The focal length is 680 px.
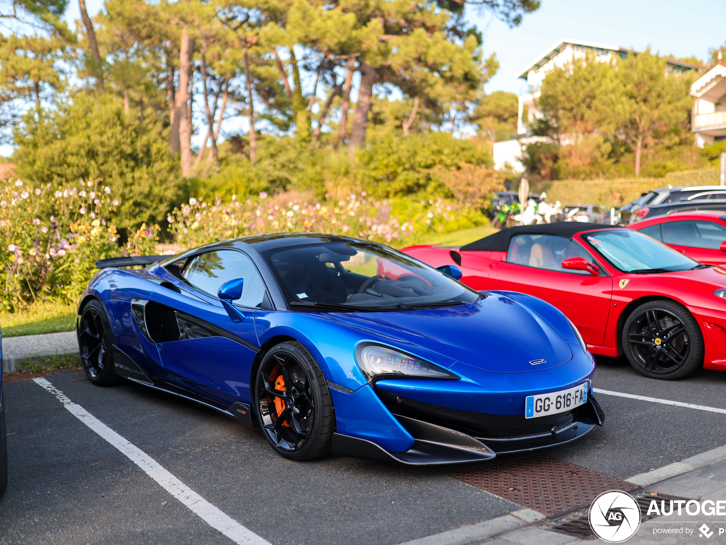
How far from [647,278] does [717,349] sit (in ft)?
2.65

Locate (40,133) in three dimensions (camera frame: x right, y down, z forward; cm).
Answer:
(-932, -402, 1968)

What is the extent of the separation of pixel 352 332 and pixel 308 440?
0.61 metres

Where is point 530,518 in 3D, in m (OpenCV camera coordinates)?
(0.73, 1.06, 2.91)

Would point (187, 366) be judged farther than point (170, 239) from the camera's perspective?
No

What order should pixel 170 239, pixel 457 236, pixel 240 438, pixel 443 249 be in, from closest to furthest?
pixel 240 438 < pixel 443 249 < pixel 170 239 < pixel 457 236

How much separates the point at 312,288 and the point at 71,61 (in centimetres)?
3903

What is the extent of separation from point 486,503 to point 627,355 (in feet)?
10.2

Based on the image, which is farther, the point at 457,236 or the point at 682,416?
the point at 457,236

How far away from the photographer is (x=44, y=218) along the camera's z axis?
940cm

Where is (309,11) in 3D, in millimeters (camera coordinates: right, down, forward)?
(-2242, -10887, 28288)

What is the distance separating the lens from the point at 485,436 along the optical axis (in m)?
3.34

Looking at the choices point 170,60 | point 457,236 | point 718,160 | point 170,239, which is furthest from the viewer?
point 170,60

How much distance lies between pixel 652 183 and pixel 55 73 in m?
33.1

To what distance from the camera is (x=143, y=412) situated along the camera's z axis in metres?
4.75

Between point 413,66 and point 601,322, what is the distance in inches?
962

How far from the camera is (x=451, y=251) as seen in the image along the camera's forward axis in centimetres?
692

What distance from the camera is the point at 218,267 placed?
15.2ft

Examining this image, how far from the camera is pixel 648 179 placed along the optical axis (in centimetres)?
3297

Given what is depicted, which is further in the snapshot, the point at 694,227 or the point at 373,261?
the point at 694,227

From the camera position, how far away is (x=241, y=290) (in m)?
4.15

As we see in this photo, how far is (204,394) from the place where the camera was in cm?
432

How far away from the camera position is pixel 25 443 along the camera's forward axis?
4.09 m
